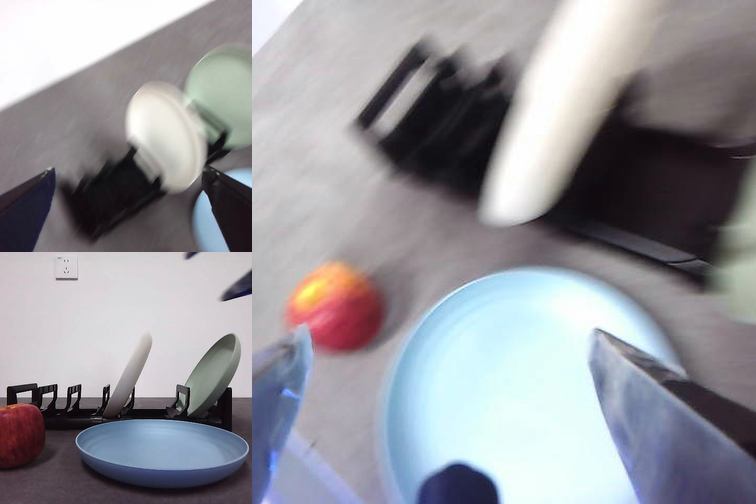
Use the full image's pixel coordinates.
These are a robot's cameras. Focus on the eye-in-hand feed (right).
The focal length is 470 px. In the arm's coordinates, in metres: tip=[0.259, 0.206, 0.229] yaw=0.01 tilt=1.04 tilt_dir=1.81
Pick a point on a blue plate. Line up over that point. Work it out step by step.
Blue plate: at (516, 377)
Going straight down, the gripper lands at: (571, 480)
Error right in the image ≈ -0.029 m
Error up in the image ≈ 0.068 m
Image right, in the arm's axes = (cos(yaw), sin(yaw)) = (cos(0.01), sin(0.01)) = (1.000, 0.010)
Image up, in the arm's axes = (-sin(yaw), cos(yaw)) = (-0.010, 1.000)
Move = error right × image right + error up × image up = -0.029 × (1.000, 0.010) + 0.068 × (-0.010, 1.000) = (-0.030, 0.068) m
Goal = tip + move = (0.259, 0.206) + (-0.030, 0.068) = (0.229, 0.274) m
Distance to move = √((-0.030)² + 0.068²) = 0.074 m
Lined up before the move (within 0.02 m)? 0.074 ≥ 0.02, so no
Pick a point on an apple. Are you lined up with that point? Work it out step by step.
Apple: at (335, 307)
Going straight down, the gripper lands at: (571, 480)
Error right in the image ≈ -0.159 m
Error up in the image ≈ 0.125 m
Image right, in the arm's axes = (cos(yaw), sin(yaw)) = (cos(0.01), sin(0.01)) = (1.000, 0.010)
Image up, in the arm's axes = (-sin(yaw), cos(yaw)) = (-0.010, 1.000)
Move = error right × image right + error up × image up = -0.159 × (1.000, 0.010) + 0.125 × (-0.010, 1.000) = (-0.160, 0.123) m
Goal = tip + move = (0.259, 0.206) + (-0.160, 0.123) = (0.099, 0.329) m
Distance to move = √((-0.160)² + 0.123²) = 0.202 m
Lined up (within 0.02 m)? 0.202 ≥ 0.02, so no
